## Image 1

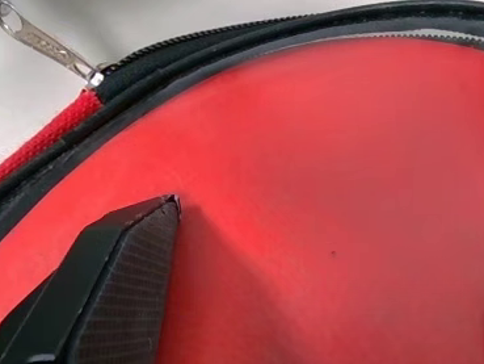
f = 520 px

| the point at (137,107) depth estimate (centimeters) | 12 |
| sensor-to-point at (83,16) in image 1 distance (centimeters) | 17 |
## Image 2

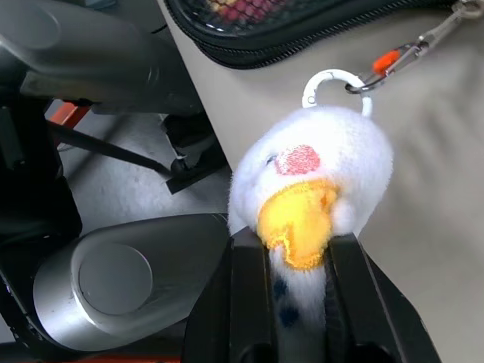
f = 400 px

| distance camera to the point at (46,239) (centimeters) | 31 |
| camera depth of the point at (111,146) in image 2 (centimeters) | 77 |
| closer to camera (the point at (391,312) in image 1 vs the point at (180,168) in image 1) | point at (391,312) in image 1 |
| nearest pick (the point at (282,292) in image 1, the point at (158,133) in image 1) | point at (282,292) in image 1 |
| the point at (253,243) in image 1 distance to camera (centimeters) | 10 |
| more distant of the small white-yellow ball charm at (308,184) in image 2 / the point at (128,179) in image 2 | point at (128,179) in image 2 |
